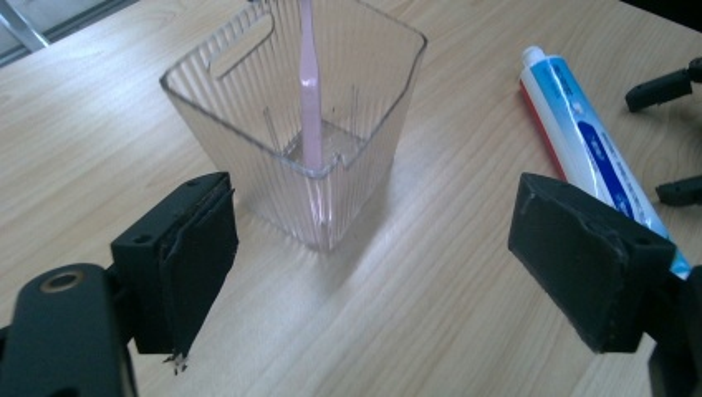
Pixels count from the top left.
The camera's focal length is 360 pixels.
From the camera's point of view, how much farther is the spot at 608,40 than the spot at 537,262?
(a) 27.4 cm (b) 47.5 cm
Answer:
a
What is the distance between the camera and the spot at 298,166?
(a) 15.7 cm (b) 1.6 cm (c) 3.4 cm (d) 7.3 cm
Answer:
a
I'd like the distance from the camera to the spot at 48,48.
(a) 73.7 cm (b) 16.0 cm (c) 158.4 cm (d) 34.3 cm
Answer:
d
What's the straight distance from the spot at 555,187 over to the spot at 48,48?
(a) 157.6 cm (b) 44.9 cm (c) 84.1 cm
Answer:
b
